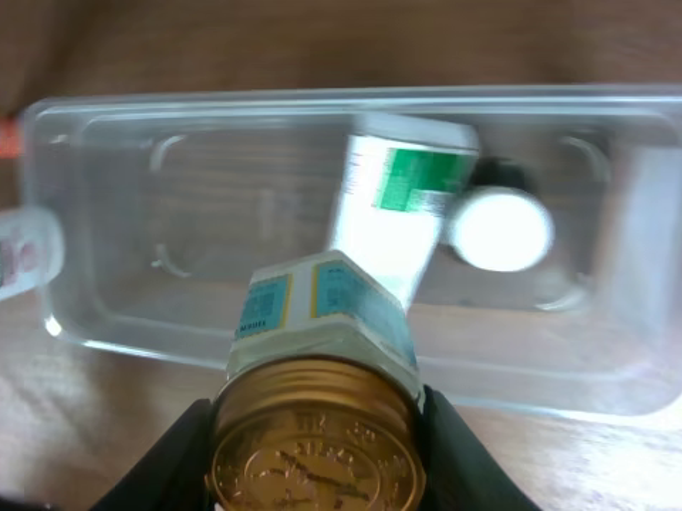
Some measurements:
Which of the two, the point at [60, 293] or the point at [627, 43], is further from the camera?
point at [60, 293]
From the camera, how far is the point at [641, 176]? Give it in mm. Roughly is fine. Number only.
270
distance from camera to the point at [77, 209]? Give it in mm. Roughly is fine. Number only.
338
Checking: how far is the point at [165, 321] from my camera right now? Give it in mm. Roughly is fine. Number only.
349
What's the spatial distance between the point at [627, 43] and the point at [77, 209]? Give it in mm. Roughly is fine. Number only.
371
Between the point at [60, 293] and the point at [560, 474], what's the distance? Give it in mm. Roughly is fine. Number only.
395
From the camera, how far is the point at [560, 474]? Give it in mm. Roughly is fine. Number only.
319
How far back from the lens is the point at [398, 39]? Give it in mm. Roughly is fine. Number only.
275
